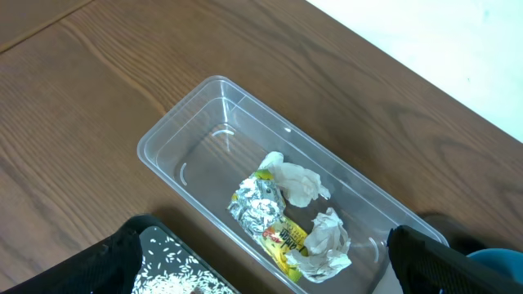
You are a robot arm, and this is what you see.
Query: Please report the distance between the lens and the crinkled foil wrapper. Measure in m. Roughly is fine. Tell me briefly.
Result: The camera is 0.32 m from the crinkled foil wrapper.
